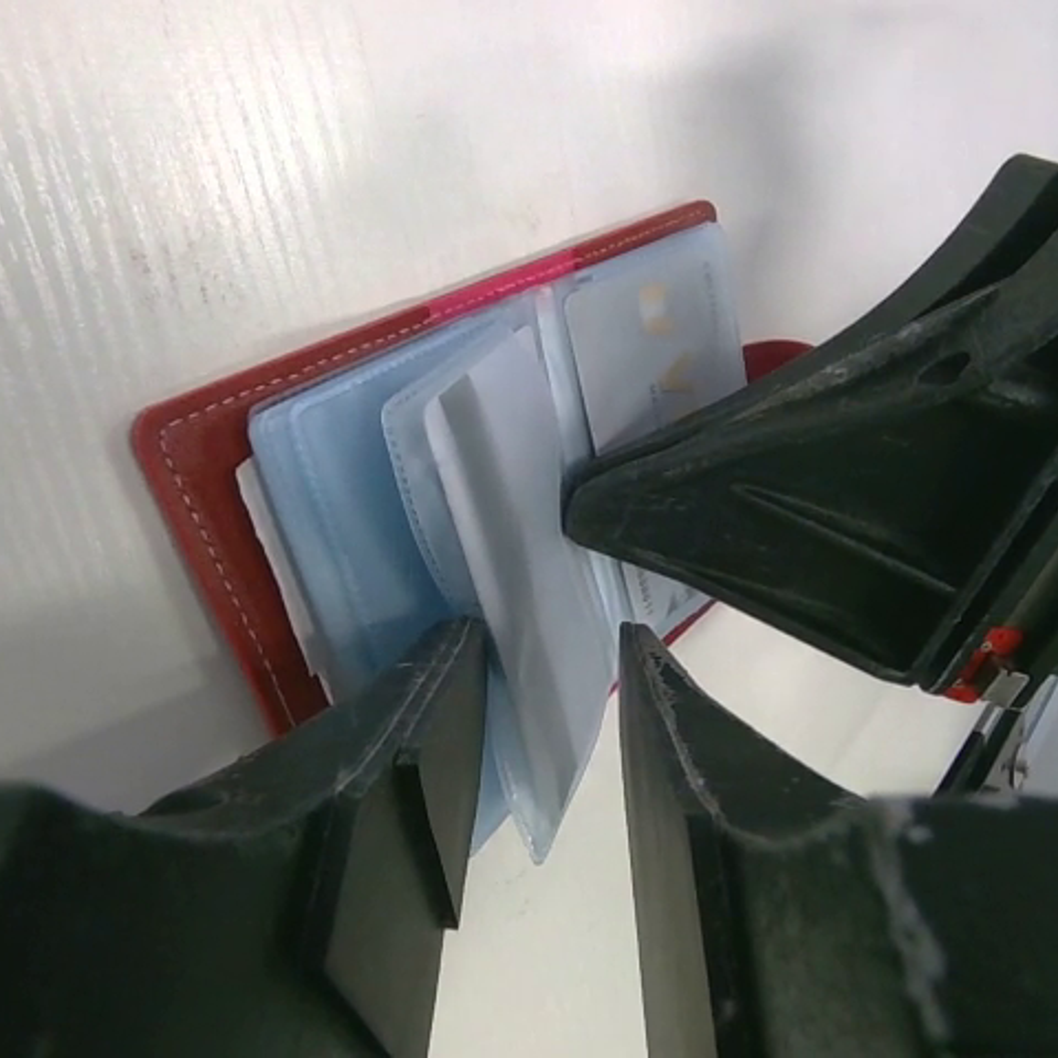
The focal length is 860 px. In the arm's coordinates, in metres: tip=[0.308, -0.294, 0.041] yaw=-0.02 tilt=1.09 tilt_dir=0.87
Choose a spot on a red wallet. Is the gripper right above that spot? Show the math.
Red wallet: at (195, 472)
Going straight down, the gripper lands at: (425, 606)
Gap right in the image ≈ -0.047 m
Gap up in the image ≈ 0.028 m
Image right, in the arm's axes = (cos(yaw), sin(yaw)) = (cos(-0.02), sin(-0.02)) = (1.000, -0.020)
Image up, in the arm's axes = (-sin(yaw), cos(yaw)) = (0.020, 1.000)
Move = gap right * image right + gap up * image up = -0.047 * (1.000, -0.020) + 0.028 * (0.020, 1.000) = (-0.046, 0.029) m
Target = tip + move = (0.308, -0.294) + (-0.046, 0.029) = (0.262, -0.265) m
Length of the move = sqrt((-0.046)^2 + 0.029^2) = 0.054 m
Lined up (within 0.02 m)? 0.054 >= 0.02, so no
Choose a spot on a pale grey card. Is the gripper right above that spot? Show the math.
Pale grey card: at (525, 552)
Going straight down, the gripper lands at: (425, 606)
Gap right in the image ≈ 0.011 m
Gap up in the image ≈ 0.011 m
Image right, in the arm's axes = (cos(yaw), sin(yaw)) = (cos(-0.02), sin(-0.02)) = (1.000, -0.020)
Image up, in the arm's axes = (-sin(yaw), cos(yaw)) = (0.020, 1.000)
Move = gap right * image right + gap up * image up = 0.011 * (1.000, -0.020) + 0.011 * (0.020, 1.000) = (0.011, 0.011) m
Target = tip + move = (0.308, -0.294) + (0.011, 0.011) = (0.319, -0.283) m
Length of the move = sqrt(0.011^2 + 0.011^2) = 0.016 m
Lined up (within 0.02 m)? 0.016 < 0.02, so yes
